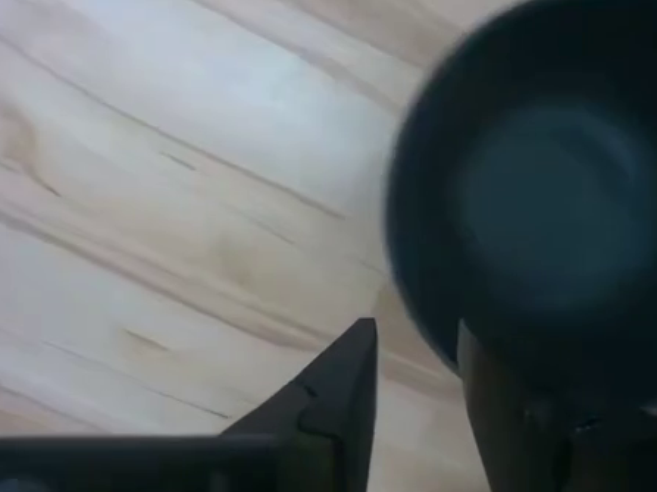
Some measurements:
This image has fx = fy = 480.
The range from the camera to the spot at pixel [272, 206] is twenty-four centimetres.
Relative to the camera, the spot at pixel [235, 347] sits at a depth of twenty-four centimetres.
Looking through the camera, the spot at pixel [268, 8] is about twenty-three centimetres away.
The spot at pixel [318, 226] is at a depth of twenty-three centimetres.
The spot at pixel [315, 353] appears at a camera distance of twenty-four centimetres.
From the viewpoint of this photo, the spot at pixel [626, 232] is twenty-one centimetres away.
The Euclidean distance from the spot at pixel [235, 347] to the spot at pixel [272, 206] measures seven centimetres.
